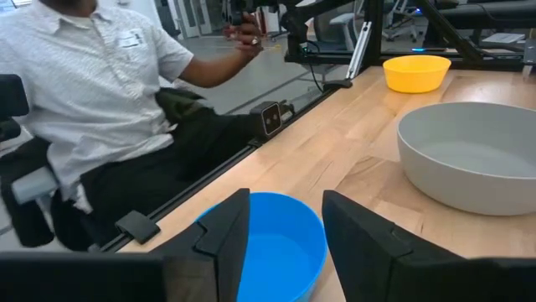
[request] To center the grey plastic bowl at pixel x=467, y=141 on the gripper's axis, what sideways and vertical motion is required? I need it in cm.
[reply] 24.9 centimeters to the right / 5.2 centimeters down
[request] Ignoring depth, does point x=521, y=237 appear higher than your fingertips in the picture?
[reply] no
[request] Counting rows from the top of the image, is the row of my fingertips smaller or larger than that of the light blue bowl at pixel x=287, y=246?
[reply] smaller
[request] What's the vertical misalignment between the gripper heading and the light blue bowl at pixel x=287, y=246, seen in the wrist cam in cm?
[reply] 12.0 centimeters down
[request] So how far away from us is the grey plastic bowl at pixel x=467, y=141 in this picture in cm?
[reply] approx. 34.6 centimeters
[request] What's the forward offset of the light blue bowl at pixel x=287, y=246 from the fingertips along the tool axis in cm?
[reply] approx. 11.7 centimeters
